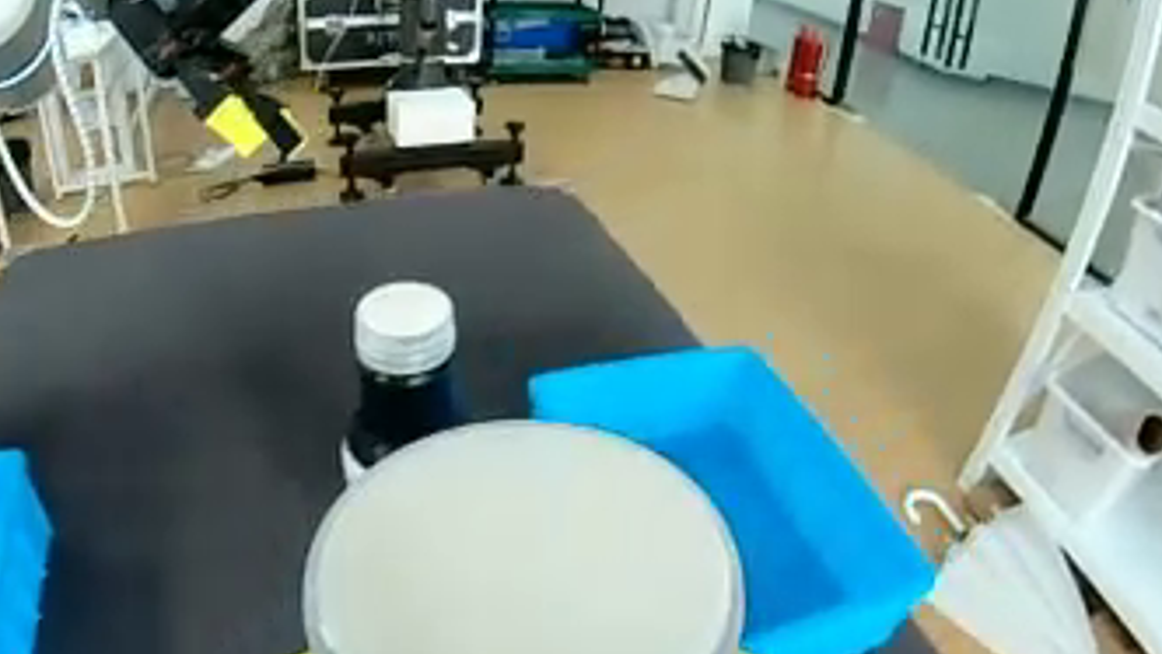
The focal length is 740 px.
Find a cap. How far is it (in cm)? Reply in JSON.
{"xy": [407, 327], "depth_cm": 28.4}
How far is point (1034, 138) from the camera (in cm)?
295.2
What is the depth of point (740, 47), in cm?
423.1
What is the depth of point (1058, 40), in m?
2.644
